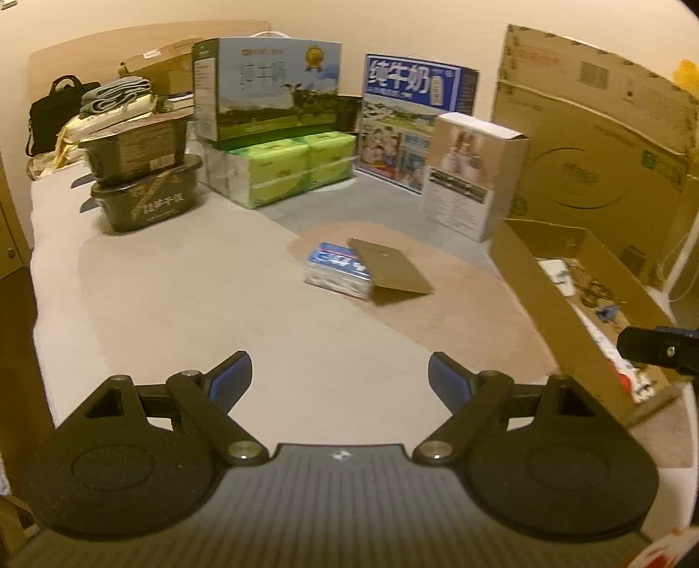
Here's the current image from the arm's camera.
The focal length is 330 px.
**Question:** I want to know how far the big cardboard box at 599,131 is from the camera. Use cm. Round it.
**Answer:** 38 centimetres

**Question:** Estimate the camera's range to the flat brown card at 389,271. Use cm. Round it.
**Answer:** 37 centimetres

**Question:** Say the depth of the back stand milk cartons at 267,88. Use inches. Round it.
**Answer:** 19 inches

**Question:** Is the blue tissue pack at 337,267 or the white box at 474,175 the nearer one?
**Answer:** the blue tissue pack

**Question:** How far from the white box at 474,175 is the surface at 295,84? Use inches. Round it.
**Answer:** 14 inches

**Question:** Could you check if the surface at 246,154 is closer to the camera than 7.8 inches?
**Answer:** nope

